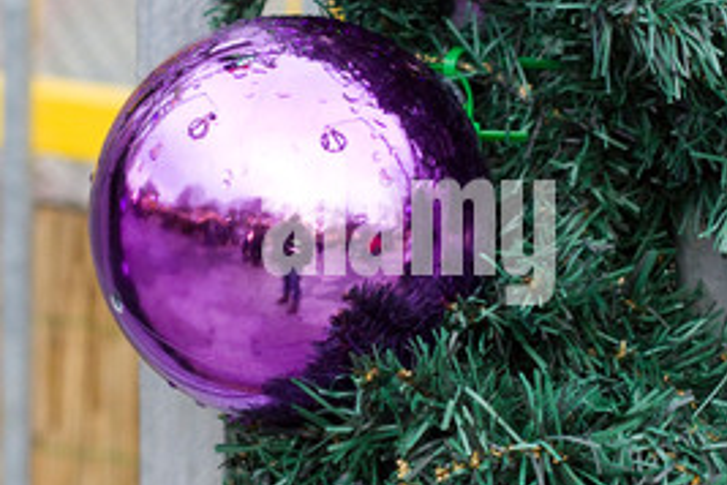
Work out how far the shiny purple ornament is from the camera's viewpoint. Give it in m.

0.845 m

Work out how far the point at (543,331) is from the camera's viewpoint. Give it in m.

0.897 m

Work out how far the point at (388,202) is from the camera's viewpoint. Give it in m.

0.851 m

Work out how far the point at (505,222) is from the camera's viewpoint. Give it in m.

0.906 m

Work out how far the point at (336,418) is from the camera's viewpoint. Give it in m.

0.894 m

